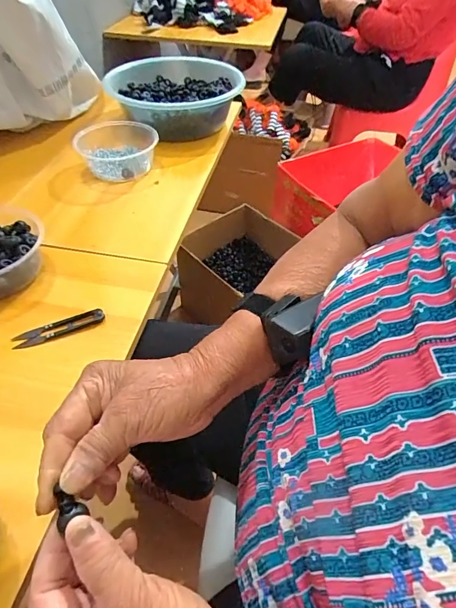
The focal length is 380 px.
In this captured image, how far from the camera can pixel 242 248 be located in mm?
1108

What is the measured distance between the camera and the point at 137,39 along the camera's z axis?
1.303 m

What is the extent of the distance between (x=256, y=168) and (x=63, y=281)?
0.969m

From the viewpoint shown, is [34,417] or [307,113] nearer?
[34,417]

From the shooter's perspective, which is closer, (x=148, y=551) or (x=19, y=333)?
(x=19, y=333)

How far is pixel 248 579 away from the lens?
27.7 cm

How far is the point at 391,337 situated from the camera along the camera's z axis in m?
0.186

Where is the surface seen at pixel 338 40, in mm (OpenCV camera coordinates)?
(403, -965, 1401)

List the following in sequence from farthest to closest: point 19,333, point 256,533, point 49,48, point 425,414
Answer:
1. point 49,48
2. point 19,333
3. point 256,533
4. point 425,414

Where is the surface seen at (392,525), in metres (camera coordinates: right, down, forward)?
(0.068, 0.092, 0.159)

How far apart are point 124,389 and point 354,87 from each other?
5.035ft

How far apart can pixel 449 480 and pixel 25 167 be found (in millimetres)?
829

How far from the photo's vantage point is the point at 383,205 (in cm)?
28.4

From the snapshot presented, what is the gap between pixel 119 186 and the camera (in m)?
0.658

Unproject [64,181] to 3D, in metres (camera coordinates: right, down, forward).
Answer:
(-0.285, -0.214, 0.667)

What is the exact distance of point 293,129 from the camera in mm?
1310

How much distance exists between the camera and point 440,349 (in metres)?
0.163

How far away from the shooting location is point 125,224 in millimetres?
605

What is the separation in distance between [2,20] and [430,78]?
4.641 ft

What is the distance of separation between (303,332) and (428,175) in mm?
122

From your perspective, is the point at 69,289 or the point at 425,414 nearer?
the point at 425,414

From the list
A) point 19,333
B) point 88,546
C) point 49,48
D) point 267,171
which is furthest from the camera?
point 267,171

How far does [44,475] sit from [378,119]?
1679 millimetres
